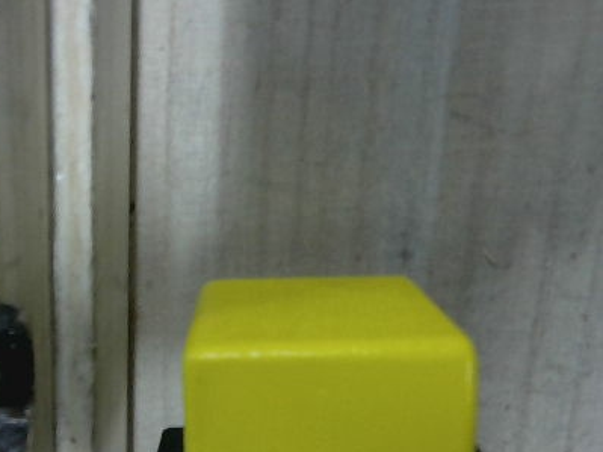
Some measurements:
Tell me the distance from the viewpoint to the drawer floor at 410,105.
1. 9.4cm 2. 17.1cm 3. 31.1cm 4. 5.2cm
2. 17.1cm

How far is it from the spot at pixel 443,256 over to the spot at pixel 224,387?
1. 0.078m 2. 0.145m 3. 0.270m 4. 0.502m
1. 0.078m

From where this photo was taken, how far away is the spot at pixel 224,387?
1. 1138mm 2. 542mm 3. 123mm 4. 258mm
3. 123mm

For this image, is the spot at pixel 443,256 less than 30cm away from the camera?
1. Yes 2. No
1. Yes

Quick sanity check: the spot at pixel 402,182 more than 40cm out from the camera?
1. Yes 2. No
2. No

